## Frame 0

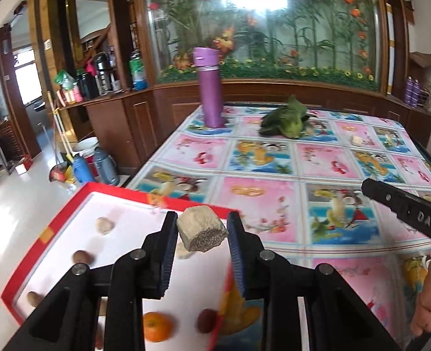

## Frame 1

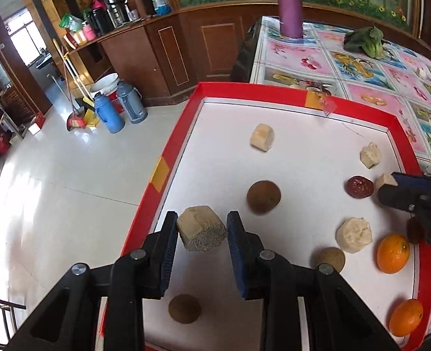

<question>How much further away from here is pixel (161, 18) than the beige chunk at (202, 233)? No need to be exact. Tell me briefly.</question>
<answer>Just about 86 cm.</answer>
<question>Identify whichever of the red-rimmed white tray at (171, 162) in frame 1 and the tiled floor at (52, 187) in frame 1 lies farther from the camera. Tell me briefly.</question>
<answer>The tiled floor sits farther back.</answer>
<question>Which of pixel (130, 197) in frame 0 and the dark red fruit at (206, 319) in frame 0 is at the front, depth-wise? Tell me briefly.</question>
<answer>The closer one is the dark red fruit at (206, 319) in frame 0.</answer>
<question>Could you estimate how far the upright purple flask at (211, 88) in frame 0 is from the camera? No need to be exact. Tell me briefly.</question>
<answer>Around 48 cm.</answer>
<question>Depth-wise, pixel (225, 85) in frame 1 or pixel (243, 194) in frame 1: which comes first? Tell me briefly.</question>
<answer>That's pixel (243, 194) in frame 1.</answer>
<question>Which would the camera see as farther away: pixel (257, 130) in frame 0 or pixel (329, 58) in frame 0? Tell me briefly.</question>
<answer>Pixel (329, 58) in frame 0 sits farther back.</answer>
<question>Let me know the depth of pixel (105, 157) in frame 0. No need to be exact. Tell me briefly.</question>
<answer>Roughly 144 cm.</answer>
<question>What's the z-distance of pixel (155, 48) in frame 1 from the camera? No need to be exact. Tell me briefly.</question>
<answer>Roughly 111 cm from the viewpoint.</answer>
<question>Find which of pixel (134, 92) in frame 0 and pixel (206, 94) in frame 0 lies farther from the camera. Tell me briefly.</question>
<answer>Pixel (134, 92) in frame 0.</answer>
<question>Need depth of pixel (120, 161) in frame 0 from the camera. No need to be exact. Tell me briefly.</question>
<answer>Depth: 161 cm.</answer>
